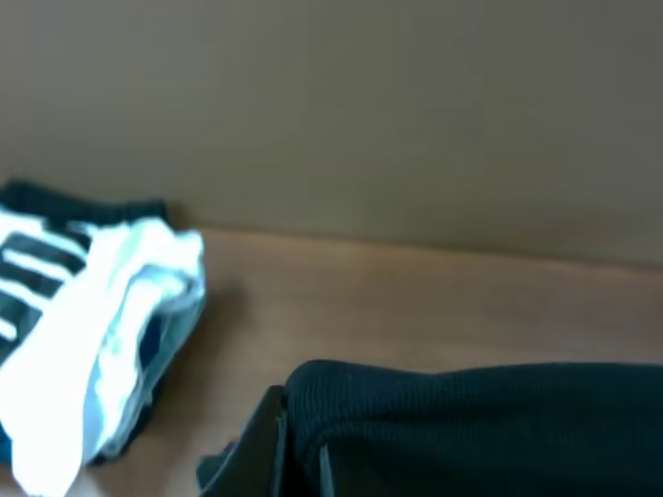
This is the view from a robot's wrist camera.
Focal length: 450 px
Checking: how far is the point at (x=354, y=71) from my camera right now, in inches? 15.0 inches
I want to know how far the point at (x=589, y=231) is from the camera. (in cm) 56.3 centimeters
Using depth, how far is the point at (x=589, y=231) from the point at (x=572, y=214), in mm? 47 millimeters
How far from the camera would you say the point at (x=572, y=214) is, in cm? 53.5 centimeters
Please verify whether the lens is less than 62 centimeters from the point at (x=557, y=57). yes
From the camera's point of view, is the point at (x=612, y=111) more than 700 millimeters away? no
